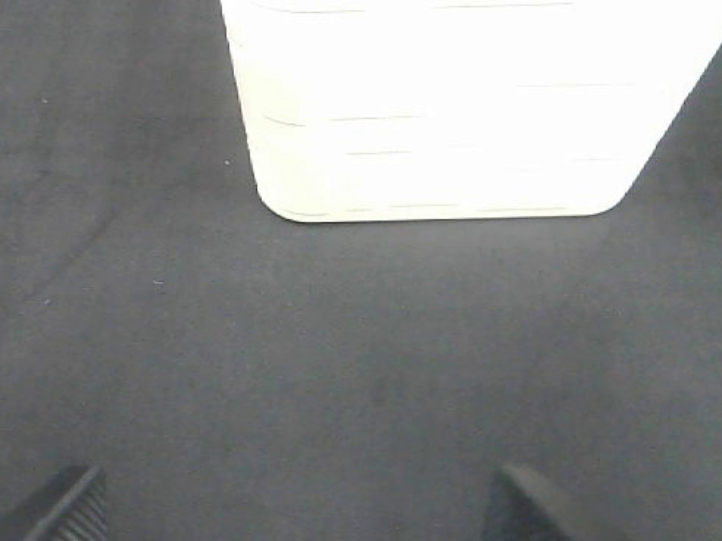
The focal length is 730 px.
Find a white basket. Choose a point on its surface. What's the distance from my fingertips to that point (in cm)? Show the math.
Where the fingertips would meet: pixel (295, 518), depth ≈ 12.0 cm
White basket: pixel (472, 103), depth ≈ 34.4 cm
Ahead = object depth − fingertip depth = 34.4 − 12.0 = 22.4 cm
Right of the fingertips ≈ 8.3 cm
Down from the fingertips ≈ -13.5 cm
Straight-line distance = √(ahead² + right² + down²) = √(22.4² + 8.3² + (-13.5)²) = 27.4 cm
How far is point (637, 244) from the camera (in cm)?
41.4
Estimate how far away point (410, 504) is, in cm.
33.5
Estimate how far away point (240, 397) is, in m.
0.366
